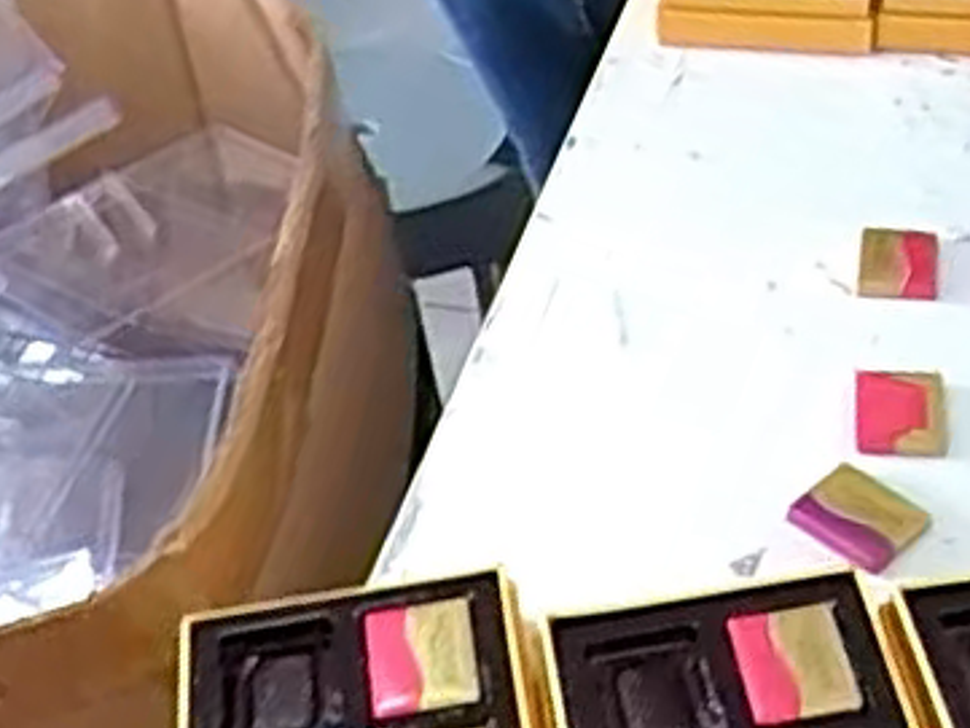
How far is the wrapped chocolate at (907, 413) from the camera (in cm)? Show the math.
Opposite edges: (853, 413), (947, 413)
True size ≈ 3.4 cm
Size in pixels = 947 - 853 = 94 px
Focal length ≈ 1600 px
Depth = focal length × true size / size in pixels = 1600 × 3.4 / 94 = 57.9 cm
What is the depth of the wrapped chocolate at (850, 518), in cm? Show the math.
Opposite edges: (811, 485), (907, 550)
True size ≈ 3.9 cm
Size in pixels = √((907 - 811)² + (550 - 485)²) = 116 px
Depth = focal length × true size / size in pixels = 1600 × 3.9 / 116 = 53.8 cm
